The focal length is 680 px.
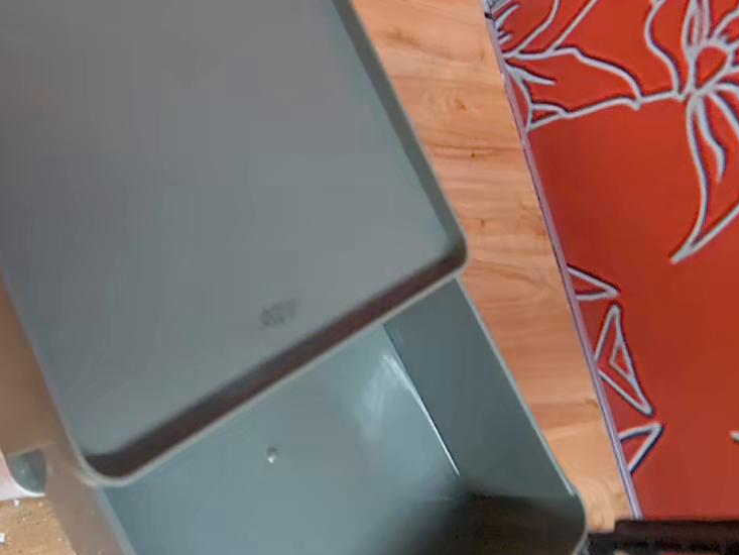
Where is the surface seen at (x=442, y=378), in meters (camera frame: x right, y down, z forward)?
(0.031, 0.046, 0.360)

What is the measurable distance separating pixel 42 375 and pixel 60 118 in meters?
0.080

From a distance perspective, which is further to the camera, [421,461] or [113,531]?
[421,461]

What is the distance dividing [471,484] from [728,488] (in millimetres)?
505

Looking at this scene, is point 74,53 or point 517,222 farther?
point 517,222

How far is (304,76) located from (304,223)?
0.208ft

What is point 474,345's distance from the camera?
34.0cm

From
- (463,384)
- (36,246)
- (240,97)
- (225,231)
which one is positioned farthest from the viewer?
(463,384)

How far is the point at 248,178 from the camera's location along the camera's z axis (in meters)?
0.250

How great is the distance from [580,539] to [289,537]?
12.8 centimetres

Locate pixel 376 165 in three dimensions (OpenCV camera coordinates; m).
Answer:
(0.000, -0.045, 0.303)

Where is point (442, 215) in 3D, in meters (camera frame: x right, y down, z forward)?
(0.028, -0.026, 0.321)

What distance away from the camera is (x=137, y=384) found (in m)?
0.197

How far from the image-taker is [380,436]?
0.348m

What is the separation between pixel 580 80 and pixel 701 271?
0.232 metres

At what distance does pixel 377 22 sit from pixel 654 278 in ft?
1.258

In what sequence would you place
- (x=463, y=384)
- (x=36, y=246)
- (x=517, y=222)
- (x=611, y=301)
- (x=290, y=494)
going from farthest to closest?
(x=611, y=301), (x=517, y=222), (x=463, y=384), (x=290, y=494), (x=36, y=246)

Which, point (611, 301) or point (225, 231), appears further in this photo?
point (611, 301)

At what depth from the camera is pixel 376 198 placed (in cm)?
29.7

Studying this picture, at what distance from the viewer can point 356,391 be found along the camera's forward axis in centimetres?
34.4

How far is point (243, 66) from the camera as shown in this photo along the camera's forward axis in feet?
0.864

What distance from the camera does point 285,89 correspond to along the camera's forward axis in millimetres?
276

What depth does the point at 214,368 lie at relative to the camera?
8.64 inches
